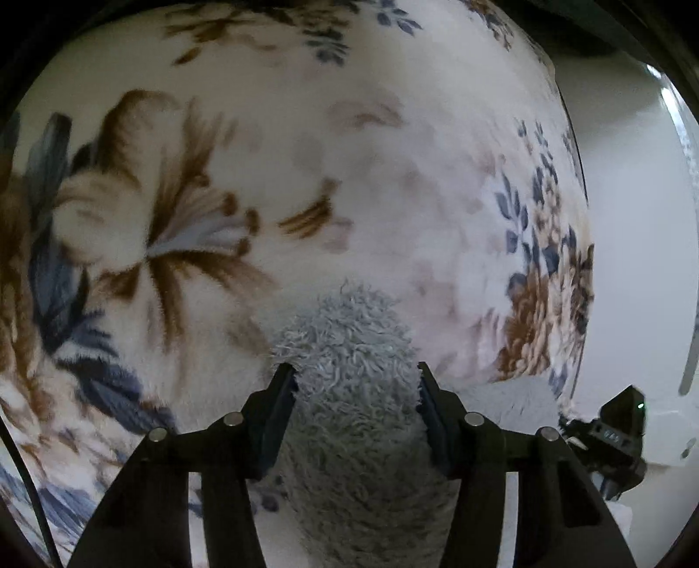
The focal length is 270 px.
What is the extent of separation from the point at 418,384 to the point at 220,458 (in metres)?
0.09

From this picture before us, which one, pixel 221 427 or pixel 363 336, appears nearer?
pixel 221 427

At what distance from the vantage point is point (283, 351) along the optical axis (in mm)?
113

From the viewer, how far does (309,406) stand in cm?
10.8

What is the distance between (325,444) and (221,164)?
0.420ft

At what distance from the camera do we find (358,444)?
3.97 inches

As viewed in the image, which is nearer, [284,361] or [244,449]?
[244,449]

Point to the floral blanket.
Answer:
[306,175]

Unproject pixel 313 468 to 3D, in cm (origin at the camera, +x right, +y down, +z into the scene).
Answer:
(-1.6, 7.8, 10.0)

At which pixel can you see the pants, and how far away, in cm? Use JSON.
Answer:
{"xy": [350, 393], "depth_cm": 11.0}

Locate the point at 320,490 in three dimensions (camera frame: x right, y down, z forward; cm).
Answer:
(-1.3, 8.9, 9.7)

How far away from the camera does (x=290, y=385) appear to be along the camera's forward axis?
0.11 metres

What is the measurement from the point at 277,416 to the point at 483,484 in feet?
0.24

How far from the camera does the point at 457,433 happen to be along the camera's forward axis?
7.7 centimetres

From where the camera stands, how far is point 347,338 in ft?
0.39

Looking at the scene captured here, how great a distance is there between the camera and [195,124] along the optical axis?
0.09m

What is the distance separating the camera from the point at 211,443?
6.8 cm

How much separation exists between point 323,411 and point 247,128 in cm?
13.0
